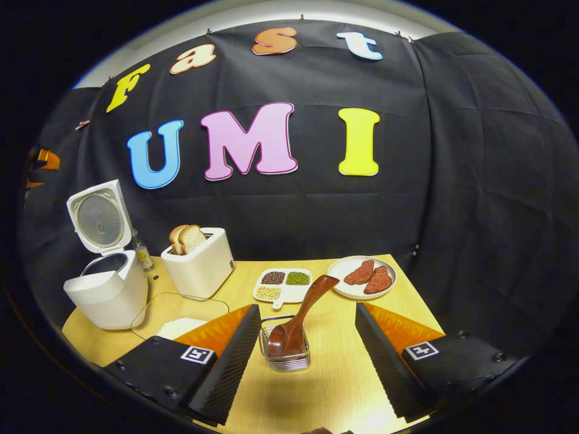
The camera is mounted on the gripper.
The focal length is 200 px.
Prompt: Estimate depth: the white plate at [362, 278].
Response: 471 millimetres

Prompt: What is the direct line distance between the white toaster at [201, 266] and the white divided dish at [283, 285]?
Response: 227 millimetres

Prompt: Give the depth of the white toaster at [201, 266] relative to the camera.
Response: 454 millimetres

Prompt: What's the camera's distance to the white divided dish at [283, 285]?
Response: 496 millimetres

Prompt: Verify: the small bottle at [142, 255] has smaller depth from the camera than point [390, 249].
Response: Yes

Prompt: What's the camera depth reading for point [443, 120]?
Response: 519 millimetres

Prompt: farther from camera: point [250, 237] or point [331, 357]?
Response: Point [250, 237]

